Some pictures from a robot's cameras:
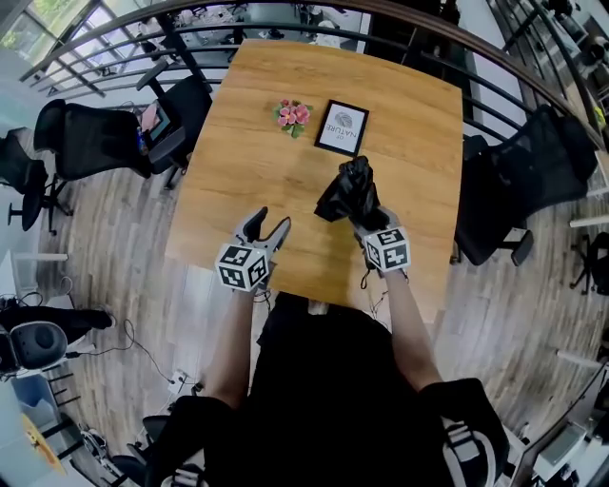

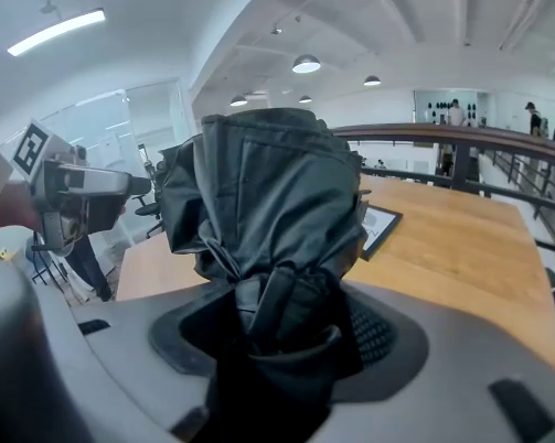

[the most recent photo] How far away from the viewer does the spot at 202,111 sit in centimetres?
389
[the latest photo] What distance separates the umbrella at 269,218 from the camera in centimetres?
8
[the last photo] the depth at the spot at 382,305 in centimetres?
7
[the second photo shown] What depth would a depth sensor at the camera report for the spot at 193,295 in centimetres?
8
